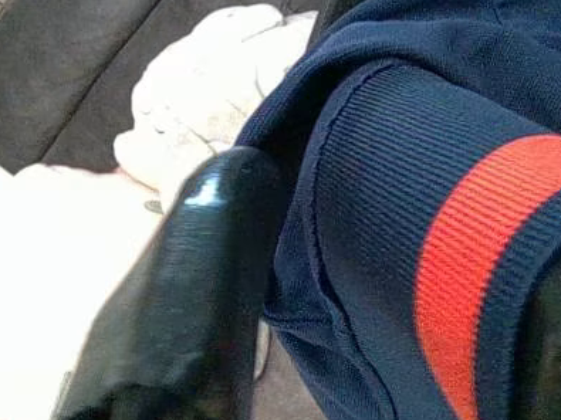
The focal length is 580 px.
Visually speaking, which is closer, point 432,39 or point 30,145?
point 432,39

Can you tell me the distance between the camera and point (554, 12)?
0.484 ft

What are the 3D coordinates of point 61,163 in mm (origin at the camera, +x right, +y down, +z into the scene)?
(-359, -77, 992)

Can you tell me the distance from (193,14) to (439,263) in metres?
0.833

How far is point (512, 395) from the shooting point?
0.202 ft

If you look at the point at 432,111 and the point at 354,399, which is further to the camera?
the point at 354,399

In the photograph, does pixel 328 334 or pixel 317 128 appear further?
pixel 328 334

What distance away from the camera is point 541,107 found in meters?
0.115

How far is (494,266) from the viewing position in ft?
0.202

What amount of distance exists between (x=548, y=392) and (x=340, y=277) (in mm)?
51

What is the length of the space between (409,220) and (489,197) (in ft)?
0.041

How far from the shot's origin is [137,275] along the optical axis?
0.066m

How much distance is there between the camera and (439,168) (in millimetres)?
74

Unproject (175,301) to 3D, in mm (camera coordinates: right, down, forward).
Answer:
(-11, 10, 63)

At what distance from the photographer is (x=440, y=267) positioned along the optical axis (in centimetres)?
6.8

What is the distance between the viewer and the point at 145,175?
0.738 metres

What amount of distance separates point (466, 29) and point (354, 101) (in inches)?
1.59

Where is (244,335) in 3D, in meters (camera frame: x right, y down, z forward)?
(-0.004, 0.014, 0.066)

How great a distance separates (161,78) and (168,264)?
25.36 inches

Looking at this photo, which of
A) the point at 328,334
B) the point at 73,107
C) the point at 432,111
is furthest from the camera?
the point at 73,107

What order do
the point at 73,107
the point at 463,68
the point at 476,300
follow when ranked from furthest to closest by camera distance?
the point at 73,107, the point at 463,68, the point at 476,300

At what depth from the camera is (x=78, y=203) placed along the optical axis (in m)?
0.856

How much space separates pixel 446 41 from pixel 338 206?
0.143 ft
